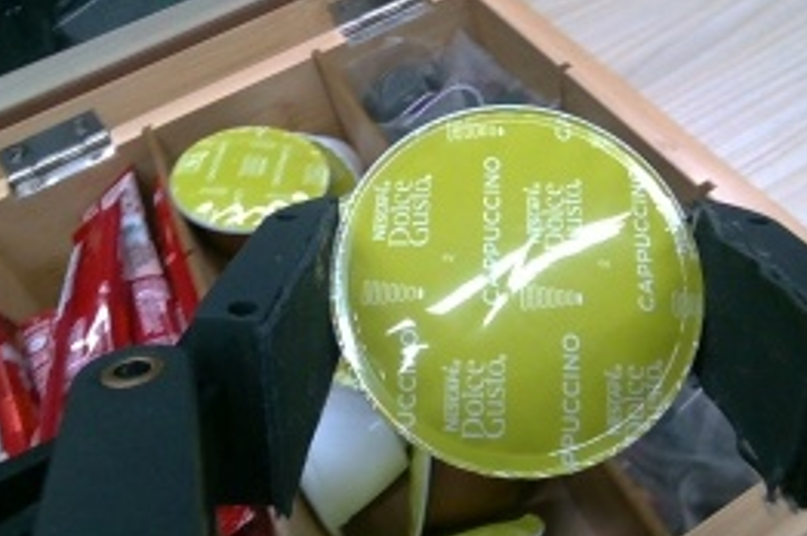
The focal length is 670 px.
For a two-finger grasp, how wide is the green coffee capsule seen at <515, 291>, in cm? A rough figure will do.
5 centimeters
